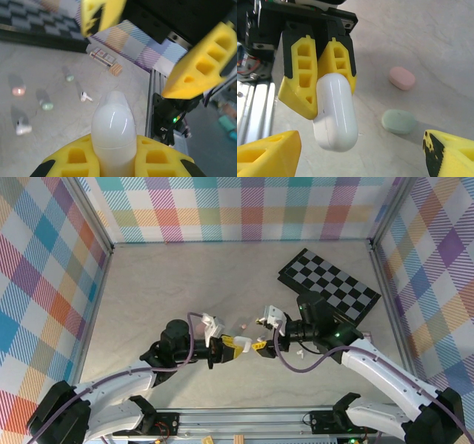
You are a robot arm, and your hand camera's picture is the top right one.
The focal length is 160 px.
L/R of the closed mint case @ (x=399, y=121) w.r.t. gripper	right
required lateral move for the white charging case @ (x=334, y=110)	left
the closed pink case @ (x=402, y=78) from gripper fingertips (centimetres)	28.1
